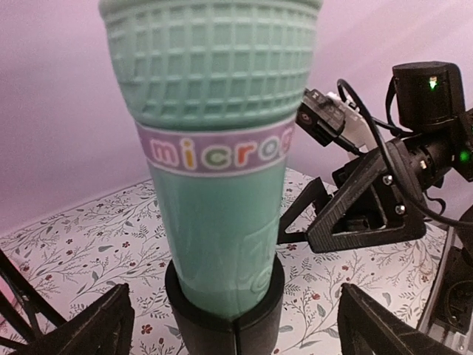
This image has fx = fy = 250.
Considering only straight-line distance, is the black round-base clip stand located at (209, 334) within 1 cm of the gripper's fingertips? no
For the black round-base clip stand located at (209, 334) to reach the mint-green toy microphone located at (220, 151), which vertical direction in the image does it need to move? up
